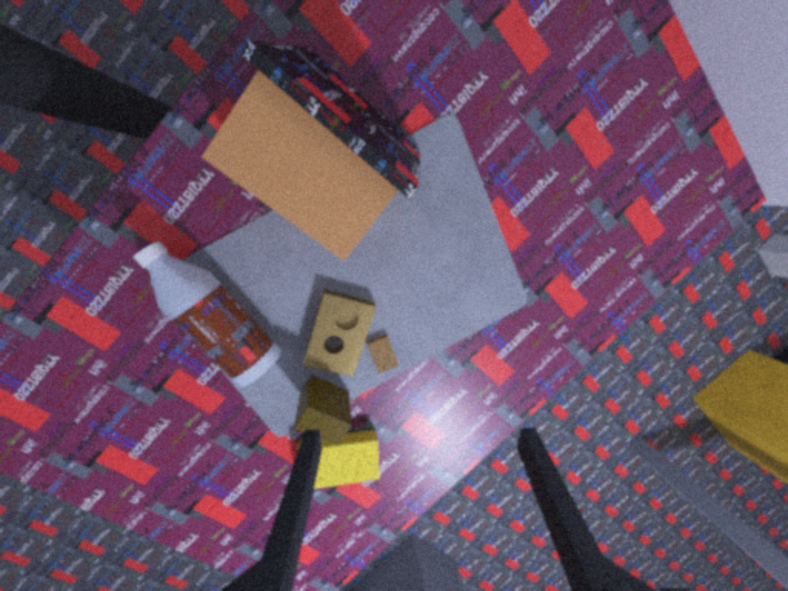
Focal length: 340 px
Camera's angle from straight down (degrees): 20°
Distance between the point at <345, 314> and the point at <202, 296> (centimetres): 16.6 cm
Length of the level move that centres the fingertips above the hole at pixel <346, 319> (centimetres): 7.6 cm
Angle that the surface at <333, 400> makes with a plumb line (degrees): 0°
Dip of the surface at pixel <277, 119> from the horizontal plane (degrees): 0°
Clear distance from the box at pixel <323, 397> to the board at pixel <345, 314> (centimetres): 2.0 cm
